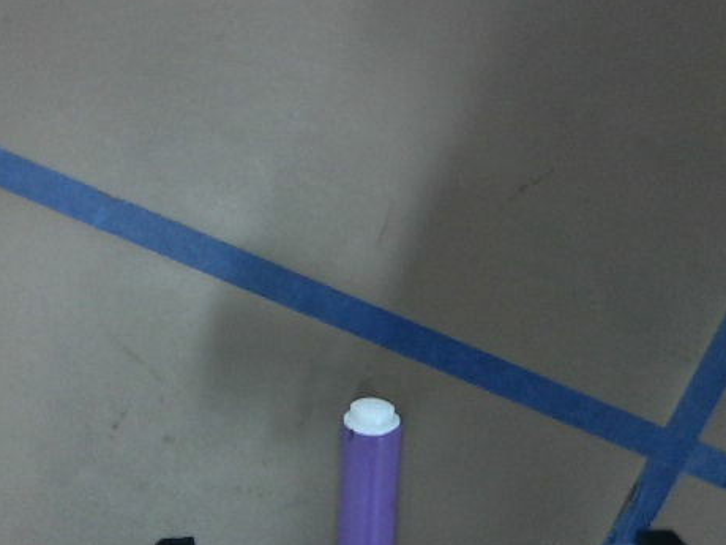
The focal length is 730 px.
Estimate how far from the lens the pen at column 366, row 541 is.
About 203 mm.
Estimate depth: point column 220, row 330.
About 203 mm.
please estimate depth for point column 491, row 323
About 202 mm.
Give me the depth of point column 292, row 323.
About 202 mm.
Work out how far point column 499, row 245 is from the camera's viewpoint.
About 198 mm.
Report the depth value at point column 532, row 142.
About 193 mm.
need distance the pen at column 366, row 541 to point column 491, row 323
About 70 mm.
